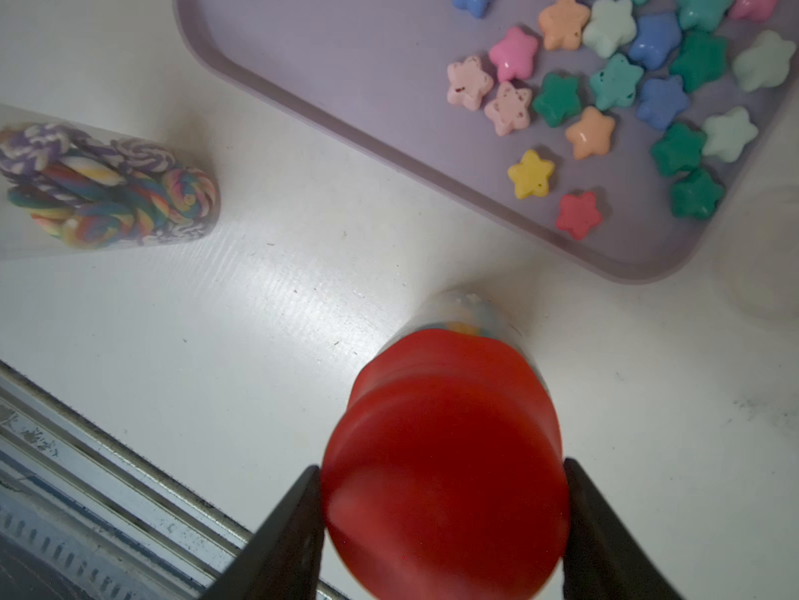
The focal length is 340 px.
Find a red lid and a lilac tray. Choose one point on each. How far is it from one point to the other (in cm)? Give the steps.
Red lid: at (446, 486), depth ≈ 7.2 cm
Lilac tray: at (346, 61), depth ≈ 18.5 cm
Difference across the image ≈ 16.6 cm
Depth difference = 18.5 - 7.2 = 11.3 cm
Distance = sqrt(difference across the image^2 + depth difference^2) = sqrt(16.6^2 + 11.3^2) = 20.1 cm
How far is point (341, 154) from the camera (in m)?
0.20
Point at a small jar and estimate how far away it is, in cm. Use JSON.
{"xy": [50, 186], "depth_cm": 12.7}
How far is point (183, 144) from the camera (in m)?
0.20
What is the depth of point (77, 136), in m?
0.14
